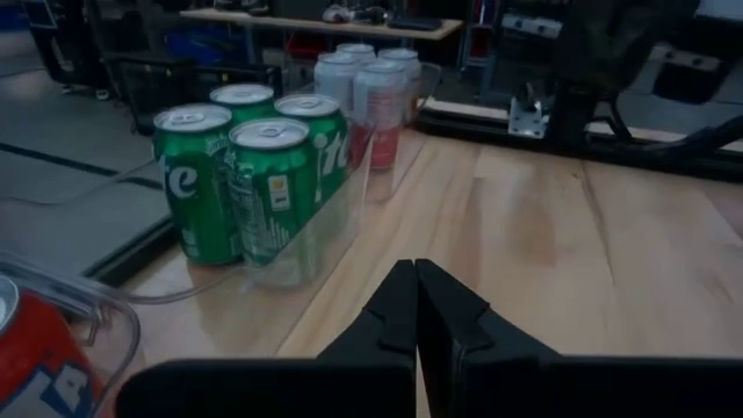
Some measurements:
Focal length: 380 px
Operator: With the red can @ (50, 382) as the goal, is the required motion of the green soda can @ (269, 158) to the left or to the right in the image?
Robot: left
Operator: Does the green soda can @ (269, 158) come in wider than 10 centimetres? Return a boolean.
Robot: False
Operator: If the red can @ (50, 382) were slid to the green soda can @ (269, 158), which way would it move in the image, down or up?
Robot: up
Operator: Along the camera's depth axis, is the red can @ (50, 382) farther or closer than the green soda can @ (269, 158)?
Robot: closer
